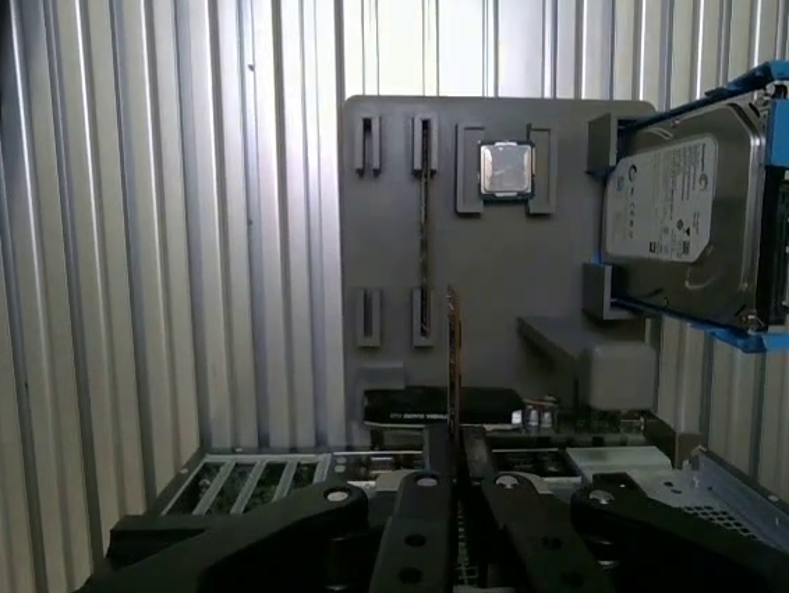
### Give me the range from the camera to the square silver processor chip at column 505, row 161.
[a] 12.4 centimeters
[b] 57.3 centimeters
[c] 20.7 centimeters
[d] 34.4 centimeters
d

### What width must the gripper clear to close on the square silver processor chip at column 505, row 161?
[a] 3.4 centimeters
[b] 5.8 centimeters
a

